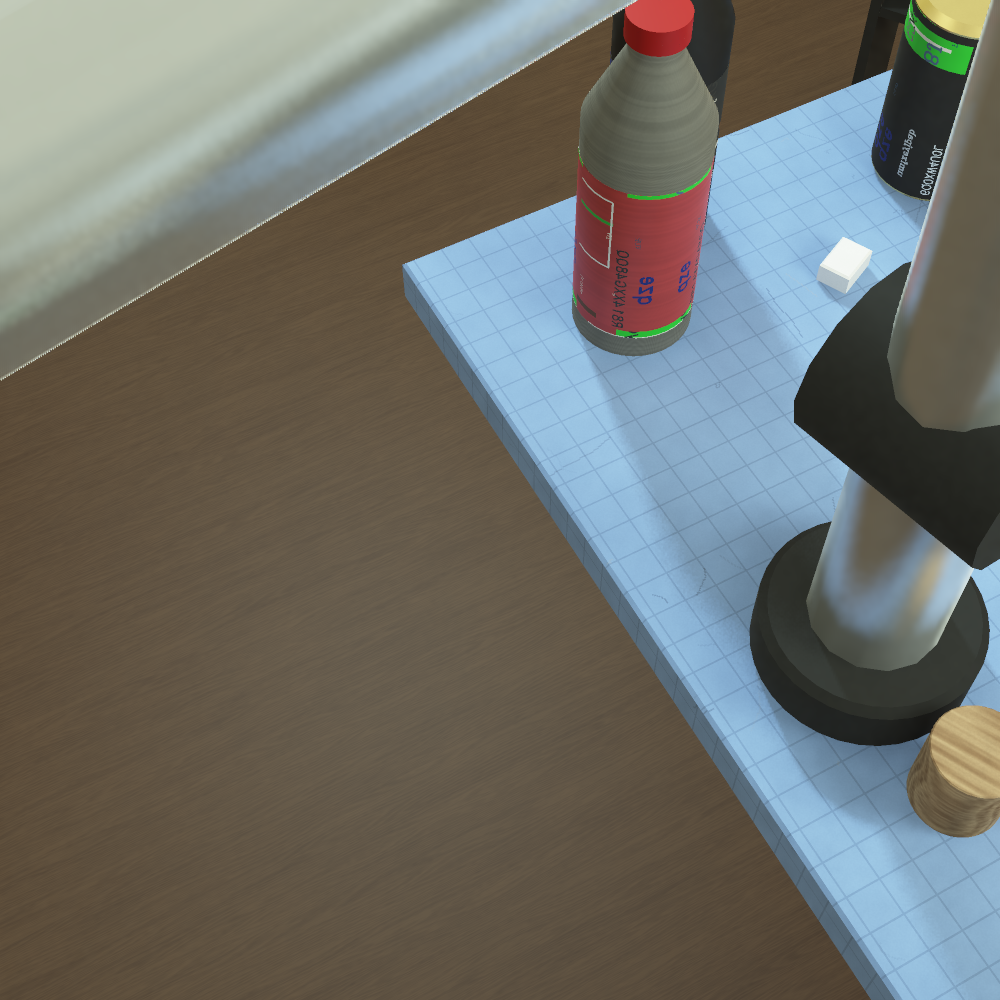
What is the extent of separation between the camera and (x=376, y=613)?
5.745ft

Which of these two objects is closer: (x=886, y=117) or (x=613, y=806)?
(x=886, y=117)

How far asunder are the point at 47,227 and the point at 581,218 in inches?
20.87

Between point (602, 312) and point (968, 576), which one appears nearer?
point (968, 576)

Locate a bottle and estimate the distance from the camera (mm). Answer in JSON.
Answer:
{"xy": [643, 186], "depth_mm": 688}

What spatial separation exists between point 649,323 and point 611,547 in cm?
12.5

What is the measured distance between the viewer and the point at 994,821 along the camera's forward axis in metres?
0.636

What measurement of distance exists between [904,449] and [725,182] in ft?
1.258

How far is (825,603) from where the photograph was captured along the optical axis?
637mm

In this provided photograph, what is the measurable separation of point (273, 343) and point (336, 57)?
5.833 ft

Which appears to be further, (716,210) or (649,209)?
(716,210)

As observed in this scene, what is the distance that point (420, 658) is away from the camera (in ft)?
5.636

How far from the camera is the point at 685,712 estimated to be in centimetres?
70.1

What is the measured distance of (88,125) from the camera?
22.1 centimetres

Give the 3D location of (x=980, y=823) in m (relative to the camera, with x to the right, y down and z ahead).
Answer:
(0.203, 0.137, 0.629)

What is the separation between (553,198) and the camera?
2.122 meters

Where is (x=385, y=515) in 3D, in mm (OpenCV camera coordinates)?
(-141, 19, 1827)

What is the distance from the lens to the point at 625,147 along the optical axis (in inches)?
26.59
